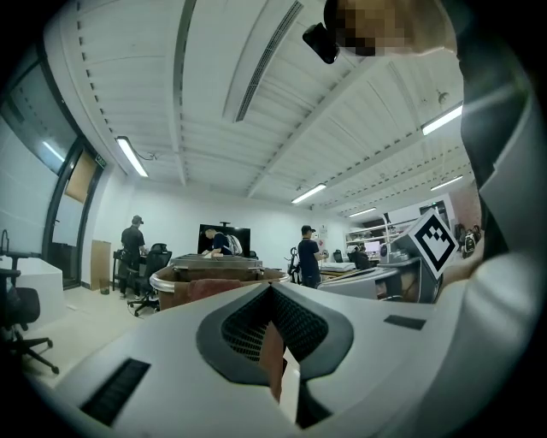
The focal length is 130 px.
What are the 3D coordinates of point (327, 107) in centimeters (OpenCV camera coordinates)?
(70.3, -143.2, 128.7)

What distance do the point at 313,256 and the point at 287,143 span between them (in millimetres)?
1979

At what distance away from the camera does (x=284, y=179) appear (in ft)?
10.801

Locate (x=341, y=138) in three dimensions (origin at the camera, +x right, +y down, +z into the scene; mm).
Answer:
(1229, -1446, 1951)

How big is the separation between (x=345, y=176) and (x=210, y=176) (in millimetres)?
3495

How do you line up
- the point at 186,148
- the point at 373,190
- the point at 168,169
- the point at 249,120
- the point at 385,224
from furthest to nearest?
the point at 385,224 → the point at 373,190 → the point at 168,169 → the point at 186,148 → the point at 249,120

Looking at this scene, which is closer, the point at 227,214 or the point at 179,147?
the point at 179,147

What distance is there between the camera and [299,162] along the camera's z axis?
8.862 feet

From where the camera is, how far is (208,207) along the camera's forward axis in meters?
3.314

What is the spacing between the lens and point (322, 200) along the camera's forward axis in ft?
16.184

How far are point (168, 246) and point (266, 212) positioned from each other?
2929 mm

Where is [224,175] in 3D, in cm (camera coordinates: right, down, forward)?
(-125.3, -108.4, 309.5)

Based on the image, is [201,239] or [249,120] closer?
[249,120]

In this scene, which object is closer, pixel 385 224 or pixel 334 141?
pixel 334 141

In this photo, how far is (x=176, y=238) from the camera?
276.3 cm

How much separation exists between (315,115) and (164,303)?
2.247 m

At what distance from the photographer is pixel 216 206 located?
3.431 m

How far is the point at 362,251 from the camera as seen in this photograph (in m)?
4.146

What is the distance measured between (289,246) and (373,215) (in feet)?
15.050

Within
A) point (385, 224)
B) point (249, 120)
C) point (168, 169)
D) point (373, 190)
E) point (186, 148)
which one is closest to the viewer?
point (249, 120)

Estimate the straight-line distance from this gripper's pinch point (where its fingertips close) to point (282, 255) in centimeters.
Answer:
415.6

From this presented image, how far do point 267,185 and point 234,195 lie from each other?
1027mm

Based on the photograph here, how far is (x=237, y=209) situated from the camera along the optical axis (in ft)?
12.161

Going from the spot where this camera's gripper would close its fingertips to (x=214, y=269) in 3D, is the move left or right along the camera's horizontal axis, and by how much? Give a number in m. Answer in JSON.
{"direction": "left", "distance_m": 0.271}

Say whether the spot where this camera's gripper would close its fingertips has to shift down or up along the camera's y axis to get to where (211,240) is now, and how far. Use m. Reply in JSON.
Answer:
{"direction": "down", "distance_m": 0.451}

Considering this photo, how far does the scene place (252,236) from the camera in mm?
3745

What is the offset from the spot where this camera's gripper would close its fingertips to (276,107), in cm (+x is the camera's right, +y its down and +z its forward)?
(3.6, -160.0, 136.2)
